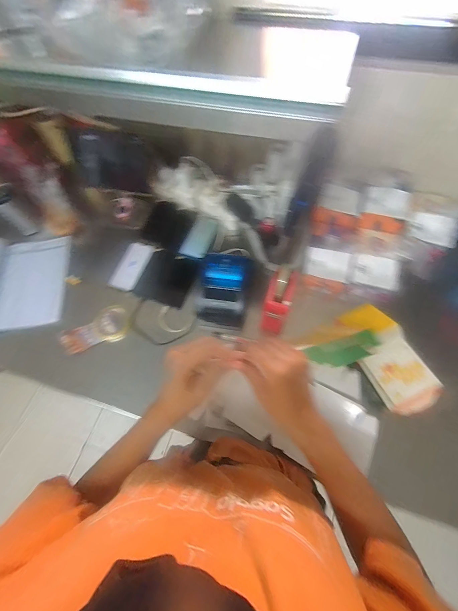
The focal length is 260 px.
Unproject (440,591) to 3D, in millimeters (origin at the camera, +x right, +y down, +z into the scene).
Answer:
(887, 1202, 1092)

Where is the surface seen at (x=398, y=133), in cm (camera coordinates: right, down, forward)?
(46.0, -46.6, 70.5)

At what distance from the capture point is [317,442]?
1.021ft

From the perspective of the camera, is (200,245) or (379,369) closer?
(379,369)

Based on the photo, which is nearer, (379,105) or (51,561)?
(51,561)

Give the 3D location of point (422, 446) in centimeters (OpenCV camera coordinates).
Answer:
(77.1, 56.3, 103.5)

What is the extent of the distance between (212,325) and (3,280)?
0.620m

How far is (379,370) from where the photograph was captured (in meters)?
0.571

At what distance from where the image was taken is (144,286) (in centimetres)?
77.8

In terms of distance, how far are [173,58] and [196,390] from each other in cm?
57.3

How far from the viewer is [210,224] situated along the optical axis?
80.7cm

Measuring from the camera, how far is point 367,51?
60.8 centimetres

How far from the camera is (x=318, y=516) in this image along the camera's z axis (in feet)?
0.955

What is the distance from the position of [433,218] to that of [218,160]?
2.304ft

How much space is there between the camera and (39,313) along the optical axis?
72.0cm

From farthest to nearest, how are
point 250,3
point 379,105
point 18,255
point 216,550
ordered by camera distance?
point 18,255
point 379,105
point 250,3
point 216,550

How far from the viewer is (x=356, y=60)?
0.627m

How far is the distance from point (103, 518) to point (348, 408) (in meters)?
0.480

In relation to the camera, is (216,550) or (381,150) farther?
(381,150)

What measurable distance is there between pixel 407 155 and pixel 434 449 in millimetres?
1054

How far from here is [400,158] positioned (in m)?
0.735

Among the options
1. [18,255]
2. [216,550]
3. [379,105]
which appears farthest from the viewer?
[18,255]

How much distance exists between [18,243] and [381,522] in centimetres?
108.0
